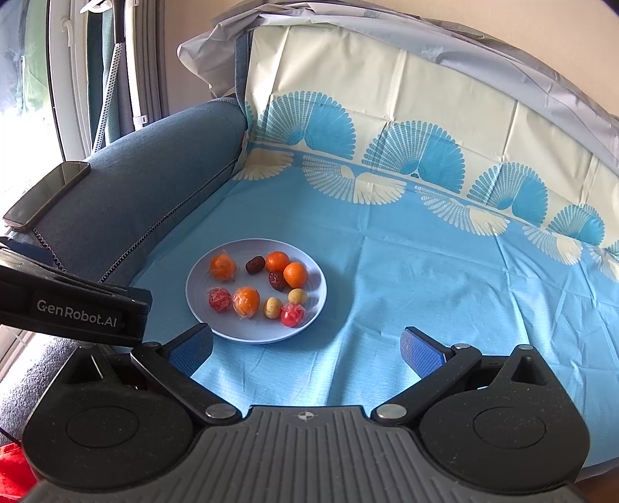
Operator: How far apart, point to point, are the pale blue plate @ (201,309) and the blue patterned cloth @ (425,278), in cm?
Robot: 35.5 cm
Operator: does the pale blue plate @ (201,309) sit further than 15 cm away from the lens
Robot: yes
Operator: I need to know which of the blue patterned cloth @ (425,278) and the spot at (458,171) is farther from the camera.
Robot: the spot at (458,171)
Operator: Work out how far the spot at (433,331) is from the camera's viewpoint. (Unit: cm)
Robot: 38.0 cm
